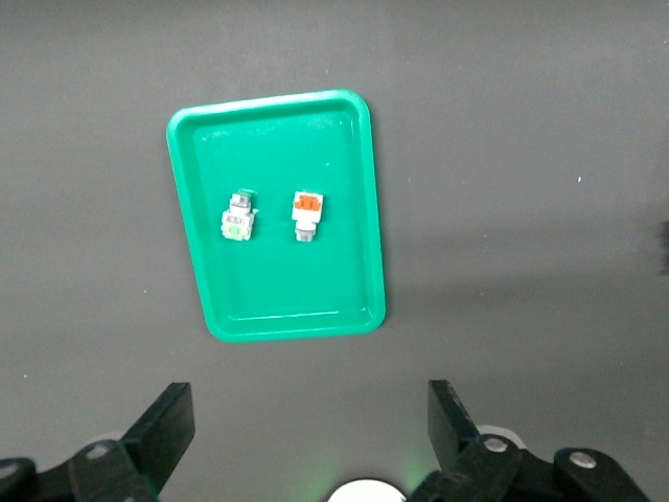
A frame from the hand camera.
Question: Please report the left/right offset of the green tray located at (270, 287) from the gripper. (in meters) Roughly is fine. Digits only. Count right as positive.
Answer: -0.09

Question: Could you estimate how far the green tray located at (270, 287) is from the camera? (in meters) Roughly is fine. Digits only.
Answer: 0.60

